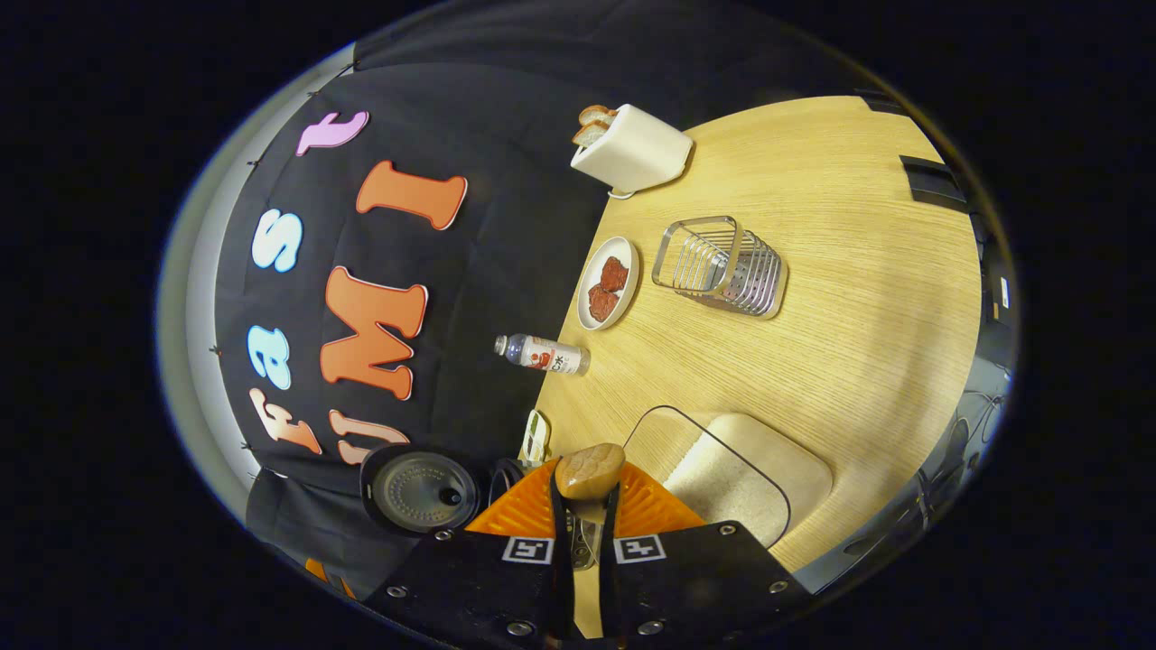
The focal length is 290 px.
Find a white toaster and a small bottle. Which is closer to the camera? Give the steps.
White toaster: pixel (628, 149), depth ~ 33.7 cm
Small bottle: pixel (542, 352), depth ~ 51.6 cm
Depths: 33.7 < 51.6
Answer: white toaster
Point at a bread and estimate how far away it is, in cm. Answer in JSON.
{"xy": [589, 471], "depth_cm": 10.5}
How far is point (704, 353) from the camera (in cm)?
31.1
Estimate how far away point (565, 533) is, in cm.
7.5
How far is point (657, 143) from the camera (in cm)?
33.3
